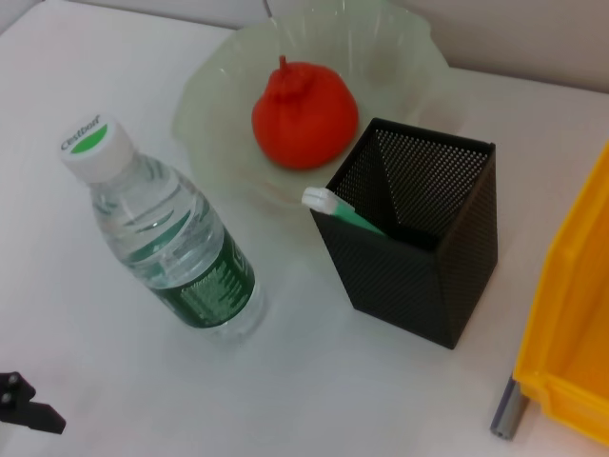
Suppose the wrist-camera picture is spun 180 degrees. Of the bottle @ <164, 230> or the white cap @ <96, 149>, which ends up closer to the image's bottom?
the white cap
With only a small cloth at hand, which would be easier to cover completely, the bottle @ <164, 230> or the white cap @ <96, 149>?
the white cap
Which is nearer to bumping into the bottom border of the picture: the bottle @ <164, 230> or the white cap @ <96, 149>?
the bottle
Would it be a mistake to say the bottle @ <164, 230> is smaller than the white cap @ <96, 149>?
yes
